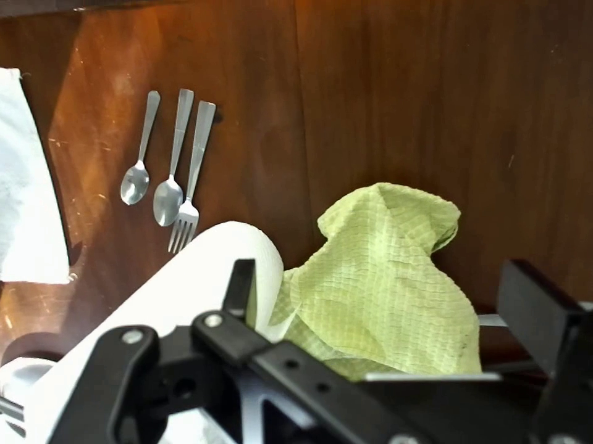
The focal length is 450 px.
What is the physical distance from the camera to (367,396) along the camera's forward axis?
0.258 feet

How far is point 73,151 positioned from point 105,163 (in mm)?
40

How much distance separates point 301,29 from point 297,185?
0.167m

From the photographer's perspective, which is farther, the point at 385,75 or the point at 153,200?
the point at 153,200

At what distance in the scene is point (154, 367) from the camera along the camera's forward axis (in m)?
0.106

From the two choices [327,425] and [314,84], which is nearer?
[327,425]

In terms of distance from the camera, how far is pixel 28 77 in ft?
1.667

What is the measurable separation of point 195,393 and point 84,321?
0.592 metres

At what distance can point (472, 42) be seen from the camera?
0.453 meters

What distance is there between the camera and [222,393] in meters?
0.117

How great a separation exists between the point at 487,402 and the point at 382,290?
1.355 ft

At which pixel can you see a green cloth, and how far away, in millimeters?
(390, 290), 488 millimeters

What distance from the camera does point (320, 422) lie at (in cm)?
7.6

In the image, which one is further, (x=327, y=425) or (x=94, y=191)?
(x=94, y=191)

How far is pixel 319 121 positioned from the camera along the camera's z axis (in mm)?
496

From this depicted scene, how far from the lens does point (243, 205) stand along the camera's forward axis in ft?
1.777

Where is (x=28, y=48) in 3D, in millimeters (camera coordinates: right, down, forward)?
(-294, -191, 497)

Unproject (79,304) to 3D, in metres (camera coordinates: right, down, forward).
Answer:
(-0.298, 0.114, 0.622)
